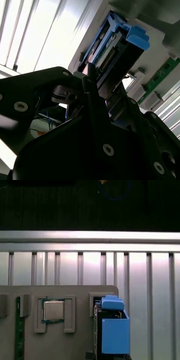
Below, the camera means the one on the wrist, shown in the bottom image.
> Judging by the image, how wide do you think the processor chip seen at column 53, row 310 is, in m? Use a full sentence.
In reality, the processor chip seen at column 53, row 310 is 0.031 metres wide.
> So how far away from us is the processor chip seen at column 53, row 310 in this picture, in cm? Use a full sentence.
The estimated depth of the processor chip seen at column 53, row 310 from the camera is 27.6 centimetres.
